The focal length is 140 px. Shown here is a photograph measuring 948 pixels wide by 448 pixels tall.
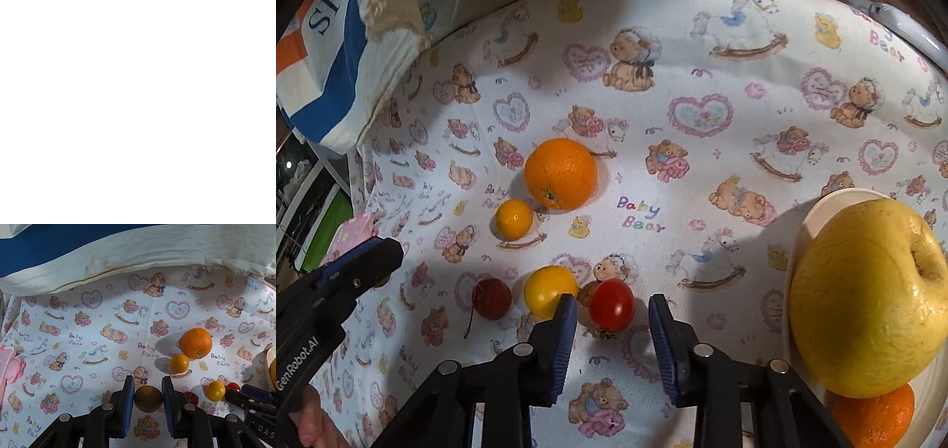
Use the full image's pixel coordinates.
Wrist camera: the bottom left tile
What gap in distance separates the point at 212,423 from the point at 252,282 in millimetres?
217

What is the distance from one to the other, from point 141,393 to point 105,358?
0.124m

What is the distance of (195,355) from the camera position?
0.206 metres

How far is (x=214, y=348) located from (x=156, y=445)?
0.644ft

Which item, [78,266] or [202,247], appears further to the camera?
[78,266]

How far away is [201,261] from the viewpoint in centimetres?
11.8

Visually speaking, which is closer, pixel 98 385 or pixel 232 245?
pixel 232 245

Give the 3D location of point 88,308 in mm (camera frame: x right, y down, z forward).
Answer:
(-81, -44, 217)

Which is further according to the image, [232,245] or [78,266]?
[78,266]

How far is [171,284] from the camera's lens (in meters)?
0.185

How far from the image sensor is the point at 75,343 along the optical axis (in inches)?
9.29

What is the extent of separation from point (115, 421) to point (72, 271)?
147 mm

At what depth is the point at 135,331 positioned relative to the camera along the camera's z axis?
0.791ft

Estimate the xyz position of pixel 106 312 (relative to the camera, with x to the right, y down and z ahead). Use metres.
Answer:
(-0.051, -0.038, 0.224)

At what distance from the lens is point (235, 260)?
8.4 cm

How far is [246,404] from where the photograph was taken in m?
0.113

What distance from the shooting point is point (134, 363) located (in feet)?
0.699

